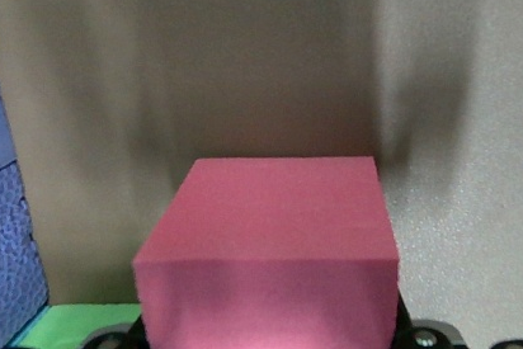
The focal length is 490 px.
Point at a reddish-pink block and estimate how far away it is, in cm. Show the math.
Location: (267, 267)
Edge pixels: (137, 284), (396, 284)
Span in pixels = 396 − 137 = 259 px
Real span ≈ 5.7 cm
Distance = focal length × real span ÷ span in pixels = 490 × 5.7 ÷ 259 = 10.8 cm
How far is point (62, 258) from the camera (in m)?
0.19
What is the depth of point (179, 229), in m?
0.12
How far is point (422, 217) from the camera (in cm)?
17.1
